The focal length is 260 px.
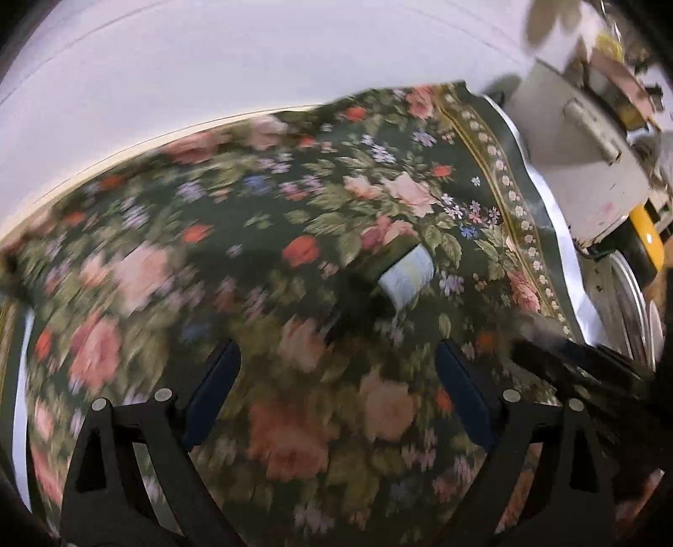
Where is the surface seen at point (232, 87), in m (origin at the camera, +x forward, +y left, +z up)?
(0.152, 0.082, 0.145)

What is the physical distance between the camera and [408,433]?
0.14 meters

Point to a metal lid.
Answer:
[631, 303]

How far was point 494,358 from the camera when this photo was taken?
0.576ft

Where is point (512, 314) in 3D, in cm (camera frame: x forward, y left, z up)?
(19.7, -16.3, -3.9)

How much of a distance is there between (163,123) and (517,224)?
0.35 meters

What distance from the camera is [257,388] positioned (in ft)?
0.46

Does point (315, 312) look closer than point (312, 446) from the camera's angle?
No

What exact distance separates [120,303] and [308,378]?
5.75 inches

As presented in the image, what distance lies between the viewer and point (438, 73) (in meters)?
0.21

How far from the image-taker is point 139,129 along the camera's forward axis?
5.30 inches

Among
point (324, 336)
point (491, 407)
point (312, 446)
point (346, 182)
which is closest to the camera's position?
point (491, 407)

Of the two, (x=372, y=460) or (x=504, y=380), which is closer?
(x=372, y=460)

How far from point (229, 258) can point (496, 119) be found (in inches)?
11.68

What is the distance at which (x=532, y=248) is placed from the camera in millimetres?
229

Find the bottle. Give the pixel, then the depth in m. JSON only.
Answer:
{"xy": [404, 278], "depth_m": 0.150}

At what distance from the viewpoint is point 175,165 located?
17.2 cm

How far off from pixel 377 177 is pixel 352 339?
0.15 meters

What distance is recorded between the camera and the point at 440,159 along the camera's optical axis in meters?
0.24
